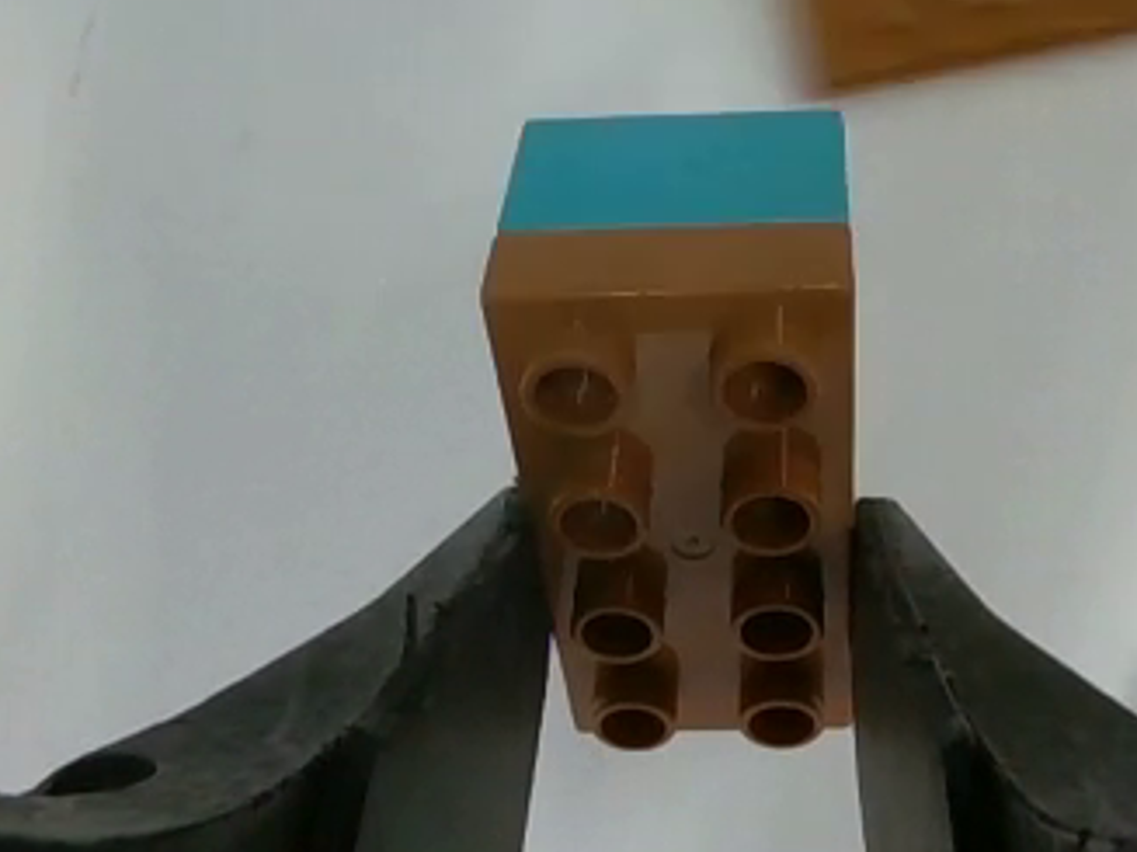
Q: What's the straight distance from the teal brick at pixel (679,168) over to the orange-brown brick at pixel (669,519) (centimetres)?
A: 3.3 cm
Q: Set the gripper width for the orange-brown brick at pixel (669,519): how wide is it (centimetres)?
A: 3.1 cm
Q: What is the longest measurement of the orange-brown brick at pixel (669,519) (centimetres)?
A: 6.5 cm
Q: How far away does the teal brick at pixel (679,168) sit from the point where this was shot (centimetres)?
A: 12.7 cm
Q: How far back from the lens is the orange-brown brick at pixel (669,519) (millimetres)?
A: 131 mm
